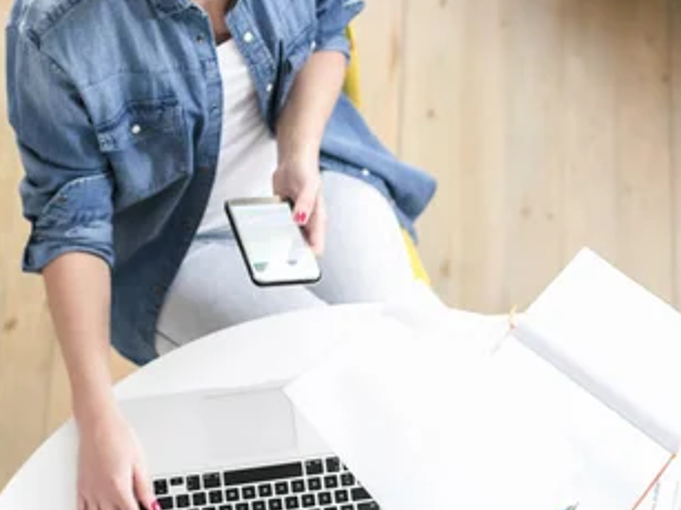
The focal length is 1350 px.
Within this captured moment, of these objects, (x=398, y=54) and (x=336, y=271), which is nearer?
(x=336, y=271)

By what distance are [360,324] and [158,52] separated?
378 millimetres

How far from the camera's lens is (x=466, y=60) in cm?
241

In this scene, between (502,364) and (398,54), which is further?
(398,54)

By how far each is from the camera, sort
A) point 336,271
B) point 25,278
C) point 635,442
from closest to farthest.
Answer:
point 635,442 < point 336,271 < point 25,278

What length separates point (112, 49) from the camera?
146 cm

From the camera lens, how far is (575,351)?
4.78ft

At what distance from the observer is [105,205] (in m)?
1.53

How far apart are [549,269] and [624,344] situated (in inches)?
32.3

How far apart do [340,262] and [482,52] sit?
0.83m

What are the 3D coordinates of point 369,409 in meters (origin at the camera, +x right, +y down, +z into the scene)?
(0.03, 0.16, 1.42)

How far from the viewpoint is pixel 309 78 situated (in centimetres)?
170

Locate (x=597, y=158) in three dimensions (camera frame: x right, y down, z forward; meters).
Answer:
(0.45, -0.17, 2.34)

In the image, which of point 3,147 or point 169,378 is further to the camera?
point 3,147

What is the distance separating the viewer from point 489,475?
139cm

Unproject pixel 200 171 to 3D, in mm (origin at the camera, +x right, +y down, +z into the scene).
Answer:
(-172, -102, 1652)

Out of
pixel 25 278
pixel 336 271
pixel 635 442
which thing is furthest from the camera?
pixel 25 278

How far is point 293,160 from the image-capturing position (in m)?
1.64

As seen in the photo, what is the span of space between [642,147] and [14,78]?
126 cm

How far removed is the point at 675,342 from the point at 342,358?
36cm

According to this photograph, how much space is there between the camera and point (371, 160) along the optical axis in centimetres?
179

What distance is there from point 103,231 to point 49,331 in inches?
28.9

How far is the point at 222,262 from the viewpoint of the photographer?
169 centimetres
